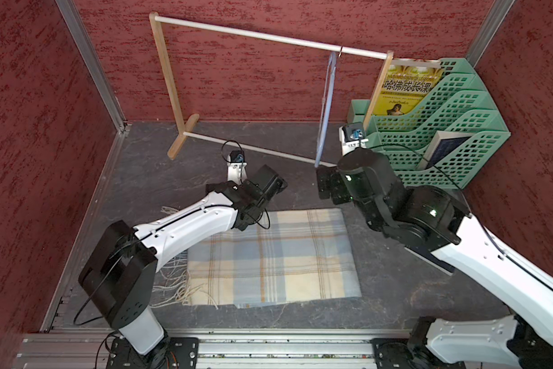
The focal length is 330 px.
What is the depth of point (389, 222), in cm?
45.7
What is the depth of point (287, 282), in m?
0.848
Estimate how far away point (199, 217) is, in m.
0.544
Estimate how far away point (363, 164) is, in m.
0.461
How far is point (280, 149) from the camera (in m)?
1.160
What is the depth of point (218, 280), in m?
0.844
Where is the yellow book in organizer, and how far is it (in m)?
(396, 98), 1.113 m
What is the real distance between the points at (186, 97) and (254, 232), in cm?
55.3
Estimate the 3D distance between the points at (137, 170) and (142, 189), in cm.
8.4
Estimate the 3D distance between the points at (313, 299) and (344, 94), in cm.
69.5
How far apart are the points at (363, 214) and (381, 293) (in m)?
0.464
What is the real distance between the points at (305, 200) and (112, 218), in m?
0.583
